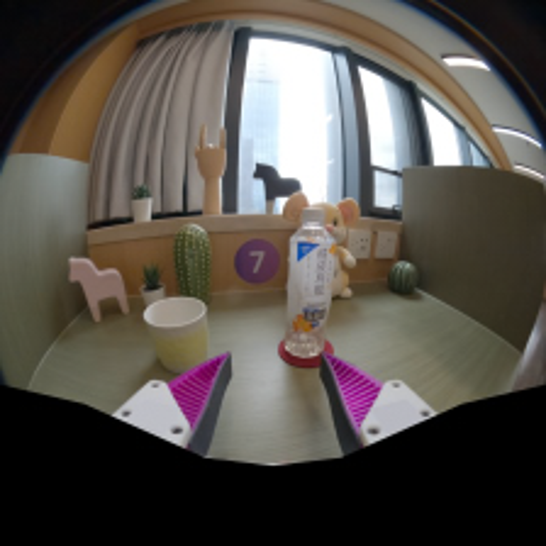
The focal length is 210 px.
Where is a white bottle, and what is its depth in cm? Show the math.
Location: (310, 259)
Edge pixels: (288, 281), (329, 283)
Size in the image = √((329 - 288)² + (283 - 281)²) = 41 px
Physical size ≈ 5.3 cm
Depth = focal length × physical size / size in the image = 210 × 5.3 / 41 = 27.1 cm
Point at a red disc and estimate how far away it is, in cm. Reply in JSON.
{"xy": [293, 361], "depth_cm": 29.4}
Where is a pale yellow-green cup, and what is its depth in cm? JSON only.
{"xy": [176, 327], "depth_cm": 23.2}
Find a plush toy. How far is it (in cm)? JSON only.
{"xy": [337, 218], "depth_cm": 47.4}
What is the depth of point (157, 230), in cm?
46.8
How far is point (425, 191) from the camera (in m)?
0.485
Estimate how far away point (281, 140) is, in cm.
103.4
